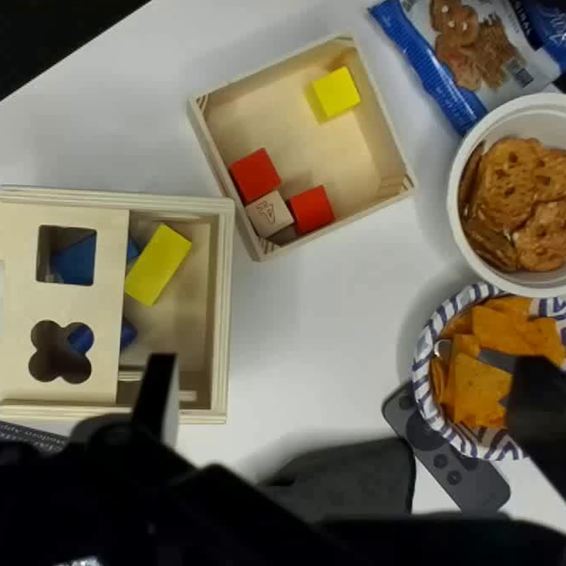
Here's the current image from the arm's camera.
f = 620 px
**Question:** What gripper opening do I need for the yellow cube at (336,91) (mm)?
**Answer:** about 40 mm

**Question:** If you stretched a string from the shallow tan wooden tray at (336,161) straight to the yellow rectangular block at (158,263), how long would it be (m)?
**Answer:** about 0.175 m

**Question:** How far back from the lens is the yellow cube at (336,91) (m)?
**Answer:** about 0.492 m

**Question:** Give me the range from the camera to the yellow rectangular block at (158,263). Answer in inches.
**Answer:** about 18.6 in

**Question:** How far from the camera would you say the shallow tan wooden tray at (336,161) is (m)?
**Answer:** about 0.516 m

